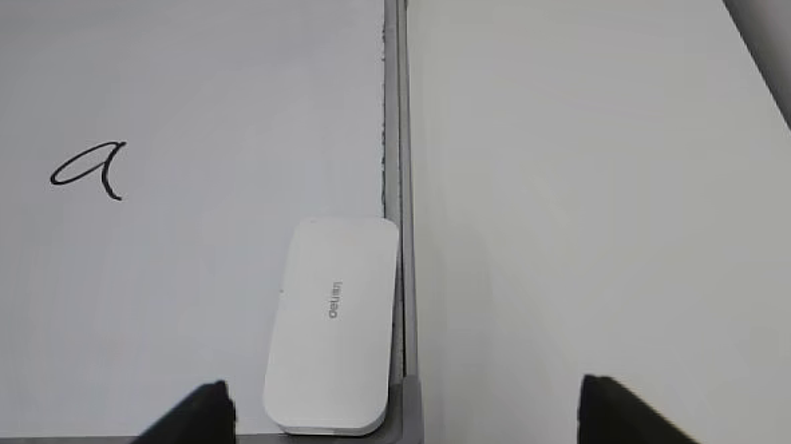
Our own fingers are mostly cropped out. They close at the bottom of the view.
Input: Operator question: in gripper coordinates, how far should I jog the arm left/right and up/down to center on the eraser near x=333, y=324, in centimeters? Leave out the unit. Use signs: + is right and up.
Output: (-3.2, -8.4)
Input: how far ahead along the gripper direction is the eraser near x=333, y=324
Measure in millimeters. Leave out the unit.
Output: 200
